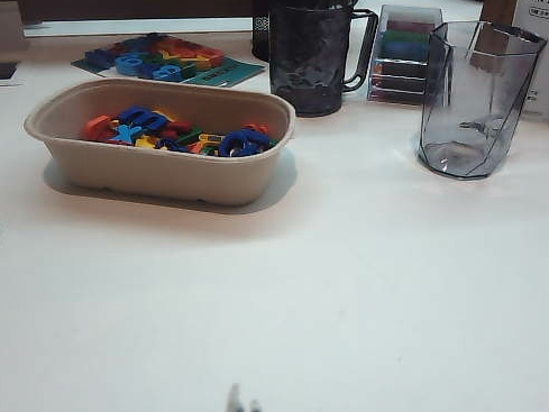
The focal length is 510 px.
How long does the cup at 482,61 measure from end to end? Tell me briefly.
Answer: My estimate is 12.1 centimeters.
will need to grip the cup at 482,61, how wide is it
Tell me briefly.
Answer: Around 7.1 centimeters, I'd say.
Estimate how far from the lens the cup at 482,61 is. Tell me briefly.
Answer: Roughly 34.7 centimeters.
